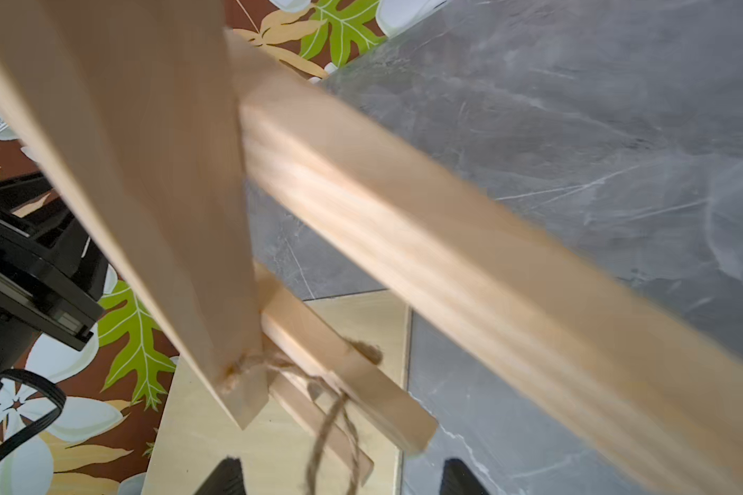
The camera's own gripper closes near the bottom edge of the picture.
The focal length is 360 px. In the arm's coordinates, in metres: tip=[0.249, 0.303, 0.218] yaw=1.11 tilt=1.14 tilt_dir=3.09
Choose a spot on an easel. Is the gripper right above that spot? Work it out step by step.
Easel: pixel (80, 26)
Spot straight below the gripper: (550, 489)
Gap right in the image ≈ 0.036 m (measured in the arm's xy plane; from this camera angle, the point appears left of the landing spot)
Gap up in the image ≈ 0.036 m
Image right, in the arm's axes = (cos(yaw), sin(yaw)) = (cos(1.11), sin(1.11)) = (0.445, 0.896)
Image up, in the arm's axes = (-sin(yaw), cos(yaw)) = (-0.896, 0.445)
Move = gap right × image right + gap up × image up = 0.036 × (0.445, 0.896) + 0.036 × (-0.896, 0.445) = (-0.016, 0.048) m
Goal = tip + move = (0.249, 0.303) + (-0.016, 0.048) = (0.233, 0.351) m
Length of the move = √((-0.016)² + 0.048²) = 0.051 m
Lined up (within 0.02 m)? 0.051 ≥ 0.02, so no
